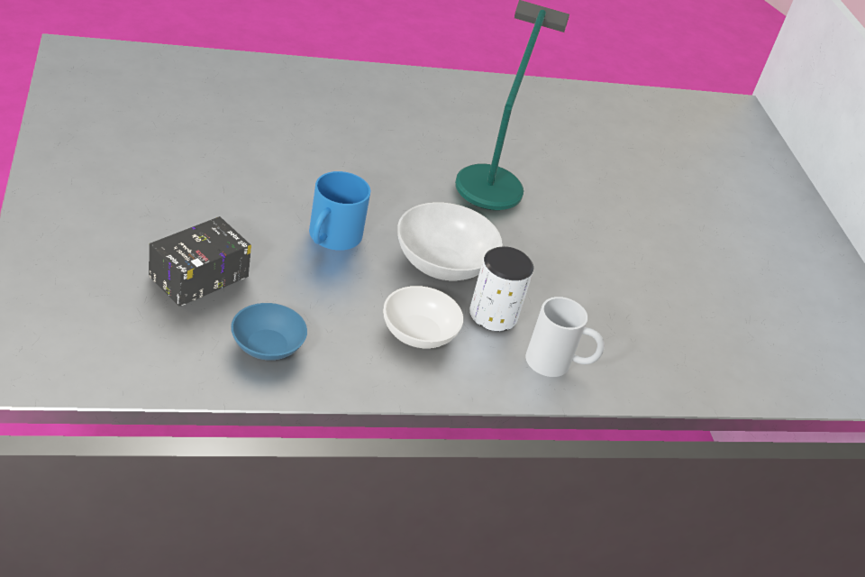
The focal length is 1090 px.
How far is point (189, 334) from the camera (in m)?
1.51
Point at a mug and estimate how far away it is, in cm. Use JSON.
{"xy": [338, 217], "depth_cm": 165.8}
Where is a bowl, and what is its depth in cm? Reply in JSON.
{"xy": [268, 331], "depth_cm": 153.5}
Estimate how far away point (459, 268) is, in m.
1.72
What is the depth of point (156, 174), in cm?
175.9
